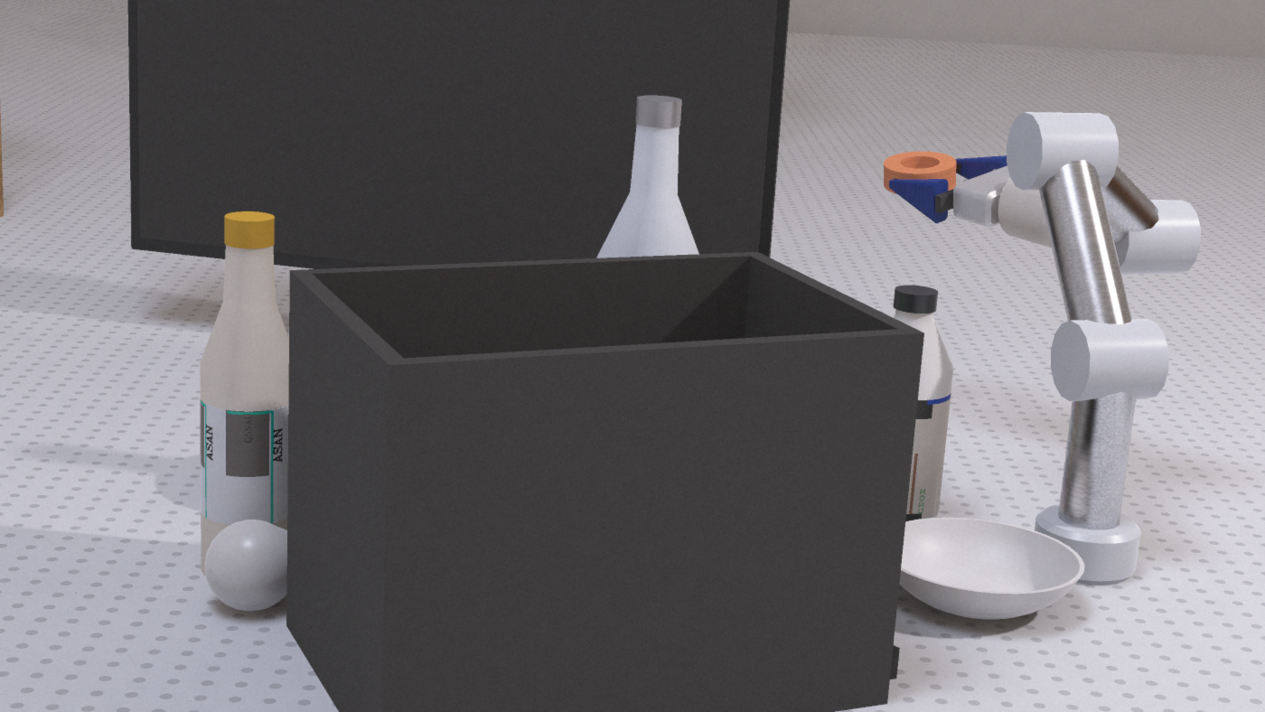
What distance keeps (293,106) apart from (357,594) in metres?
0.782

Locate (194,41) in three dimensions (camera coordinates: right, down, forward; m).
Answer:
(-0.385, -0.277, 1.699)

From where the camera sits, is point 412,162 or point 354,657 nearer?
point 354,657

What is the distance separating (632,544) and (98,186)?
1.584 metres

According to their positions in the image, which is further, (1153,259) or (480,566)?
(1153,259)

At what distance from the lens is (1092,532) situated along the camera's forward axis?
1299 mm

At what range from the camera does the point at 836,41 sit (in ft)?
15.008

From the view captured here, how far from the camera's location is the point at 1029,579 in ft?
4.202

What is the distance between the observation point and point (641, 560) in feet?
3.329

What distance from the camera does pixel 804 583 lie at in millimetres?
1060

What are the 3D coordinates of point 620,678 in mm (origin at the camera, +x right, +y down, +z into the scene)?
(-7, 172, 1029)

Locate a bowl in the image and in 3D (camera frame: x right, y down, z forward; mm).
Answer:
[985, 567], at (237, 143, 1300)

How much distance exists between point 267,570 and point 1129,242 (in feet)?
2.132

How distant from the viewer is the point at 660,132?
1.277 meters

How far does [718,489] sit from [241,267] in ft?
1.143

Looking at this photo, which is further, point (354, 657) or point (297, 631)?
point (297, 631)

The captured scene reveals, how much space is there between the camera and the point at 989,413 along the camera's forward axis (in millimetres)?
1678

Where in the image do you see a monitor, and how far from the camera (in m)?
(445, 124), 1.667 m

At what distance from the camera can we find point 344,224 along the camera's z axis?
67.34 inches
